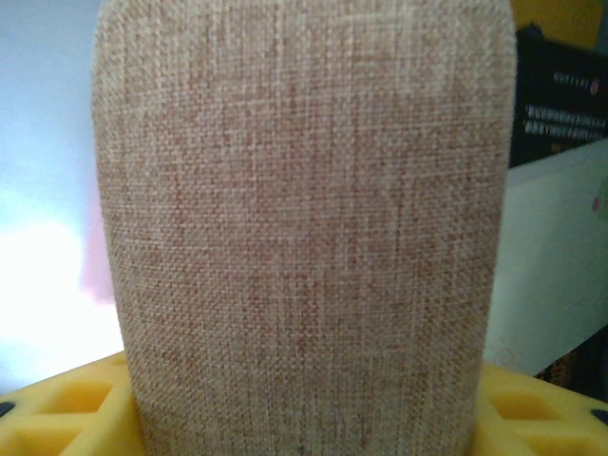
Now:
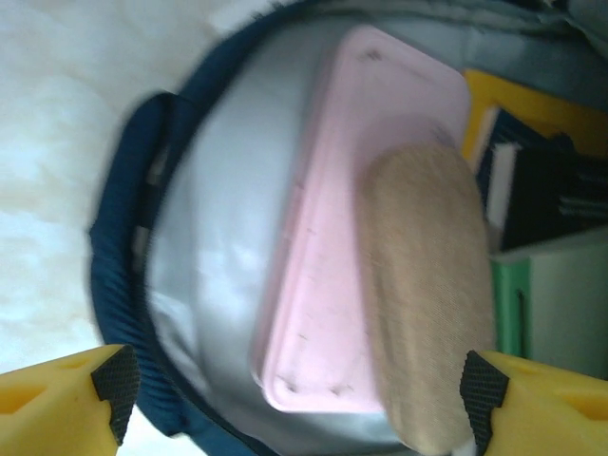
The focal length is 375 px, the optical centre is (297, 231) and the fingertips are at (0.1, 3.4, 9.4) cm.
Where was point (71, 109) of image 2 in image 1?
out of view
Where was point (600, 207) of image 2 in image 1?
[579, 122]
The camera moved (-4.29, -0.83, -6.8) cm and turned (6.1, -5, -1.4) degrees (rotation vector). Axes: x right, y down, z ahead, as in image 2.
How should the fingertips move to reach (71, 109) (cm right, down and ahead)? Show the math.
Same point in image 1: out of view, so can't triangulate
Estimated depth: about 19.1 cm
Right of the camera: about -11.7 cm
Down from the camera: about -6.3 cm
From the fingertips = (right, down, depth) - fingertips = (-11.7, -6.3, 19.1) - (0.1, 3.4, 9.4) = (-11.8, -9.7, 9.7) cm
Would closing now pinch that exact spot? no
